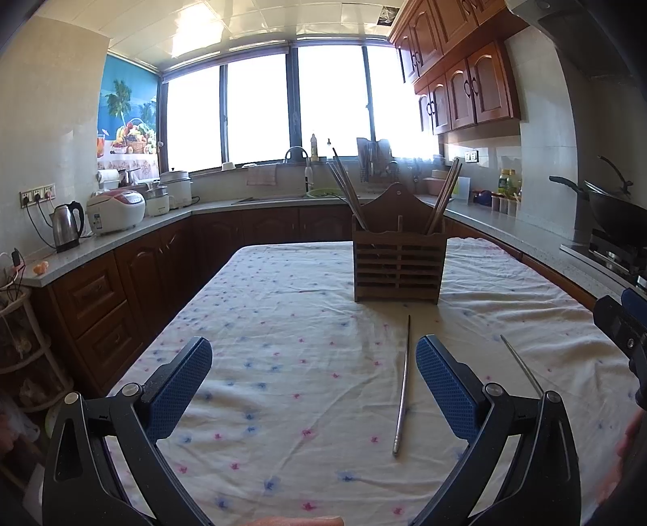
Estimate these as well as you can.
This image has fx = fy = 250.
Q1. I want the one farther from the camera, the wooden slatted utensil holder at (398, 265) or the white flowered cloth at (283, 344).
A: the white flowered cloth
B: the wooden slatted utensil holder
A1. B

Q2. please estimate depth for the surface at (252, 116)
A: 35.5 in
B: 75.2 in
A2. B

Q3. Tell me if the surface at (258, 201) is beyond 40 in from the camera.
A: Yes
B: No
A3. A

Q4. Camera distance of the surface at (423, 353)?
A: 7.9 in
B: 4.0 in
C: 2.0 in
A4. B

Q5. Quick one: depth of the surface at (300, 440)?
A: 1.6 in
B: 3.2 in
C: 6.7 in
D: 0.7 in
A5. C

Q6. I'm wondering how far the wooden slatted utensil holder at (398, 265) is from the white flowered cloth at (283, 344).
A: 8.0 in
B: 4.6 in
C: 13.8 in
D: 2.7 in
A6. A

